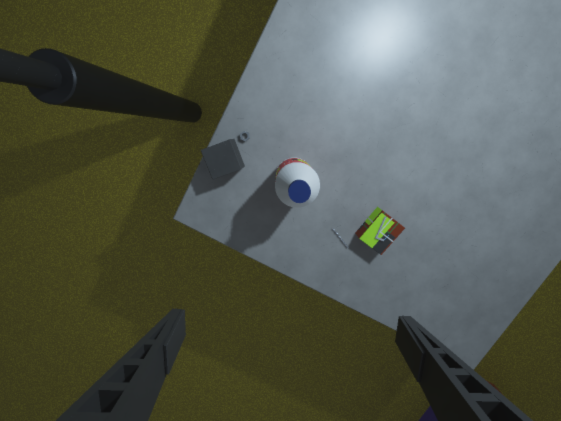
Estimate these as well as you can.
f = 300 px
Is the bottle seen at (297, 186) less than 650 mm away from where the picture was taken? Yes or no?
Yes.
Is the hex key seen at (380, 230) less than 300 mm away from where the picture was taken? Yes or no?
No.
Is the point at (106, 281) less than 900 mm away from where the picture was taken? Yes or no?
No.
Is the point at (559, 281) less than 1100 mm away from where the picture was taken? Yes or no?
No.
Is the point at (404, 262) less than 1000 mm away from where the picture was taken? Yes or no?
Yes.
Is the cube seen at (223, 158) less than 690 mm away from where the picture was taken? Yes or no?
Yes.
